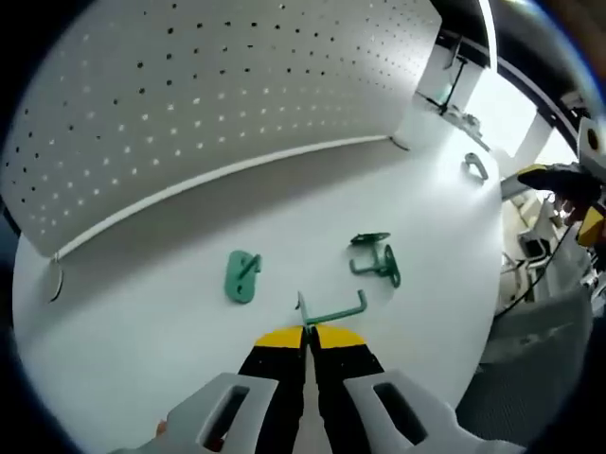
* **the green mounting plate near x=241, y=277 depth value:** 15.2 cm
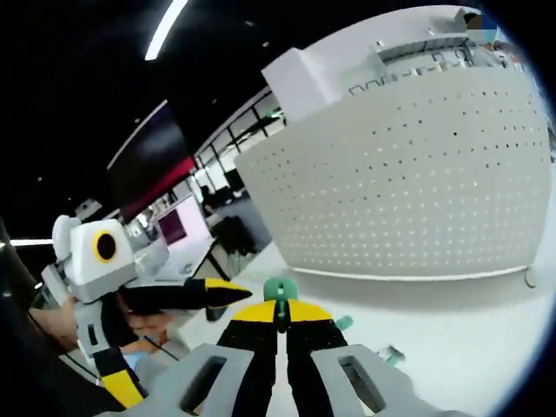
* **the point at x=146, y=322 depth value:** 13.9 cm
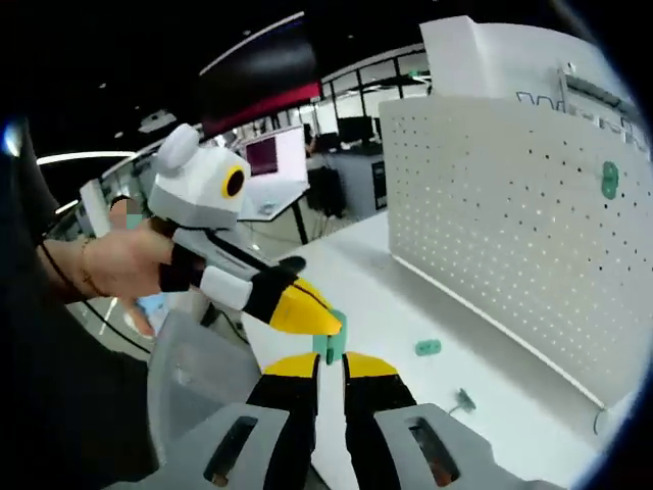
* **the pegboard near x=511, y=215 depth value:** 22.7 cm
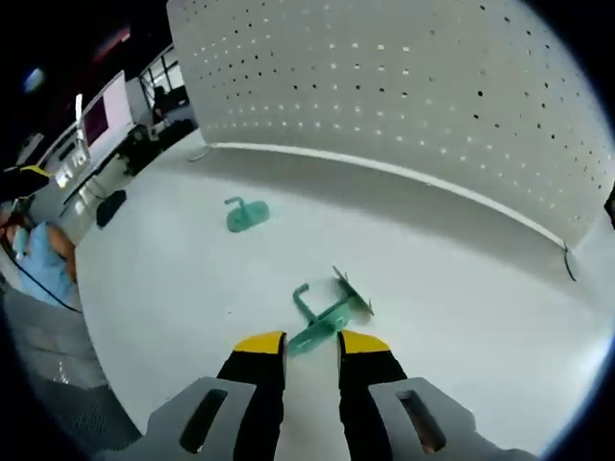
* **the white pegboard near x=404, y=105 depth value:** 16.0 cm
